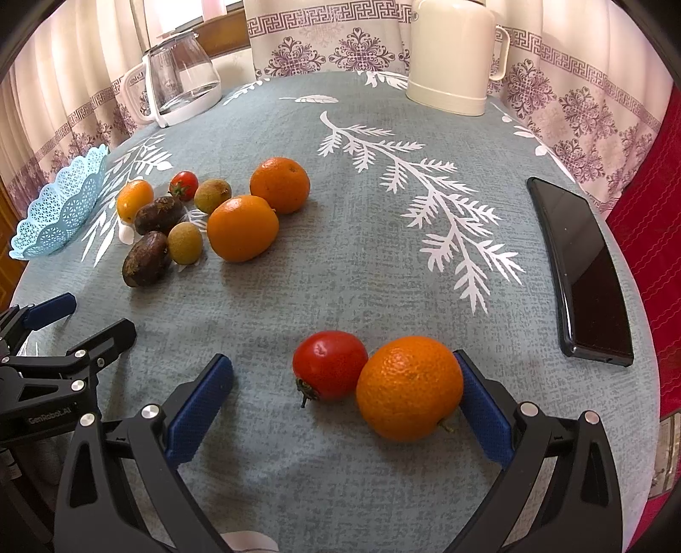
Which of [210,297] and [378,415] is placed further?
[210,297]

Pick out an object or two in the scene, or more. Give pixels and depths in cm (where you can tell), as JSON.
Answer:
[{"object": "black phone", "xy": [583, 272]}, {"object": "orange", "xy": [408, 387], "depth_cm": 7.4}, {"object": "red tomato", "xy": [330, 365], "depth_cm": 9.0}]

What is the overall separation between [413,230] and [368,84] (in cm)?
36.3

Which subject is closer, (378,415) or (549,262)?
(378,415)

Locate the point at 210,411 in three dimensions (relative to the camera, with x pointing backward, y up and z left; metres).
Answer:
(-0.082, -0.050, 0.049)

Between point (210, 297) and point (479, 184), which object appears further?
point (479, 184)

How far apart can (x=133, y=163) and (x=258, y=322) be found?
374 millimetres

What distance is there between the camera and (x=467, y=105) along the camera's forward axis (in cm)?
26.8

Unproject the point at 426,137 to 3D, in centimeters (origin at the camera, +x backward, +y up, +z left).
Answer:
(-22.5, 14.4, -8.9)

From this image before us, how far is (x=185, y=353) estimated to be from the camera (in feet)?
0.373

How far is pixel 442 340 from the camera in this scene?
11.3cm

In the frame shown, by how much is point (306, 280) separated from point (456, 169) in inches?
6.22

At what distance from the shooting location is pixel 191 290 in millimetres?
139

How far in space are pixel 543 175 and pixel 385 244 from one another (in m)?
0.203

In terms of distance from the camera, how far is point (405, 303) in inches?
4.91

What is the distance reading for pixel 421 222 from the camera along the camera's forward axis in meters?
0.155

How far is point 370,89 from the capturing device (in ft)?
1.092

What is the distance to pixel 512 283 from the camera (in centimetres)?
12.6
